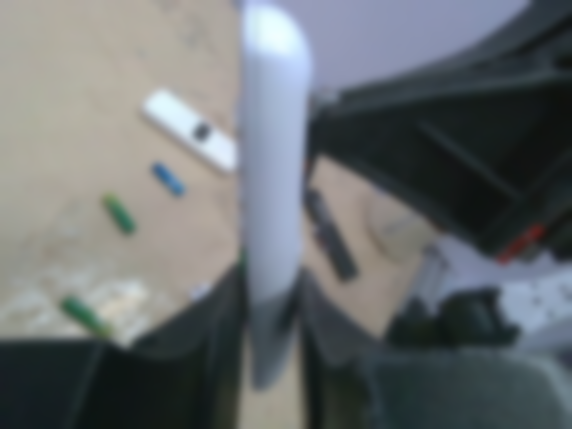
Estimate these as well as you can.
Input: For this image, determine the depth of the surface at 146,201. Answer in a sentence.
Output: In camera coordinates, the surface at 146,201 has a depth of 37 centimetres.
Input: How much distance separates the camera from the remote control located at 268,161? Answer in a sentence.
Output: The camera is separated from the remote control located at 268,161 by 9 centimetres.
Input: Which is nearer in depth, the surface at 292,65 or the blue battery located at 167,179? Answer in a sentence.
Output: Depth-wise, of the surface at 292,65 and the blue battery located at 167,179, the nearer is the surface at 292,65.
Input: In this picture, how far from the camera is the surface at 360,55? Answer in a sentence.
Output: From where the picture was taken, the surface at 360,55 is about 69 centimetres away.
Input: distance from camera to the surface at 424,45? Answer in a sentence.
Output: Judging by eye, the surface at 424,45 is 63 centimetres from the camera.
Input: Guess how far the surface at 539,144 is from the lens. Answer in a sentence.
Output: The camera depth at the surface at 539,144 is 12 centimetres.
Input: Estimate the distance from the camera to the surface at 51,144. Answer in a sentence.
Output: The distance from the camera to the surface at 51,144 is 33 centimetres.
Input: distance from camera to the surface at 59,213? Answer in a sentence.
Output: The surface at 59,213 appears at a camera distance of 30 centimetres.
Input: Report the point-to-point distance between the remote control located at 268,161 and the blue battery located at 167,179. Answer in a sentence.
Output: The real-world distance between the remote control located at 268,161 and the blue battery located at 167,179 is approximately 32 centimetres.
